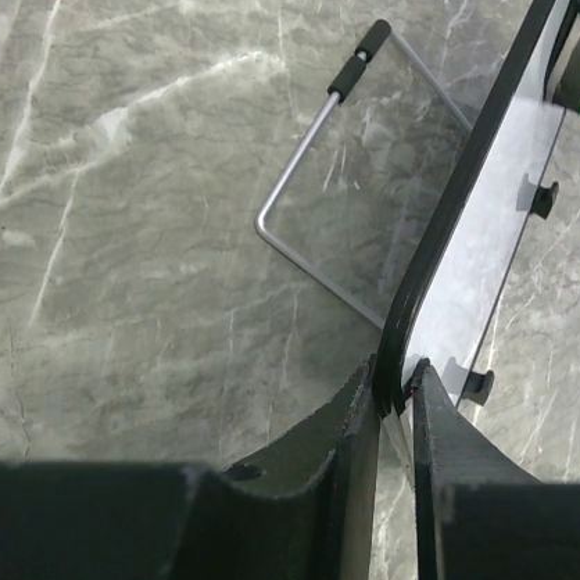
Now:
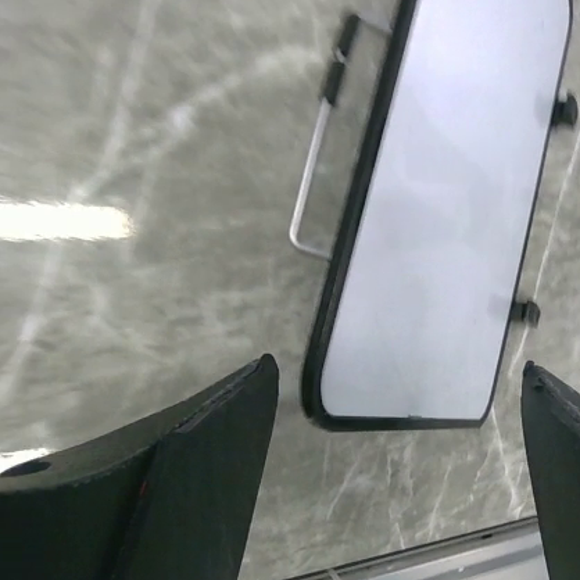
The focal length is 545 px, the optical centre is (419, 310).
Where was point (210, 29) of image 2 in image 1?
[151, 11]
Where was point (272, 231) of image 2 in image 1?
[232, 278]
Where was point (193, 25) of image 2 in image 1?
[129, 2]
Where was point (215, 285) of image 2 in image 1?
[161, 352]
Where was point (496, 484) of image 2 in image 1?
hidden
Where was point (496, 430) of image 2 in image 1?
hidden
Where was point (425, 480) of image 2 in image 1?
[399, 560]
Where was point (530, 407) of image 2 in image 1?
on the gripper
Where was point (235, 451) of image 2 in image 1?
on the gripper
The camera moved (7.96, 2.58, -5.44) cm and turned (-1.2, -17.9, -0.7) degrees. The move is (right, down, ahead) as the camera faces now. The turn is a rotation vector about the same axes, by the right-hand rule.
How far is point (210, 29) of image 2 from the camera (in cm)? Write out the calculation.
Same point in image 1: (151, 11)
Lens distortion: small
With the camera's turn undone = (151, 11) rotated by (1.2, 17.9, 0.7) degrees = (341, 23)
Parallax in x = 341 − 210 = 131 px
Pixels from centre = 341 − 419 = -78 px
Depth = (focal length × move right − pixels from centre × move ahead) ÷ parallax = (545 × 7.96 − (-78) × (-5.44)) ÷ 131 = (4338.2 − 424.32) ÷ 131 = 3913.88 ÷ 131 = 29.9 cm
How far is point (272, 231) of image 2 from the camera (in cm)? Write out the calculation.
Same point in image 1: (232, 278)
Lens distortion: small
With the camera's turn undone = (232, 278) rotated by (1.2, 17.9, 0.7) degrees = (409, 267)
Parallax in x = 409 − 272 = 137 px
Pixels from centre = 409 − 419 = -10 px
Depth = (focal length × move right − pixels from centre × move ahead) ÷ parallax = (545 × 7.96 − (-10) × (-5.44)) ÷ 137 = (4338.2 − 54.4) ÷ 137 = 4283.8 ÷ 137 = 31.3 cm
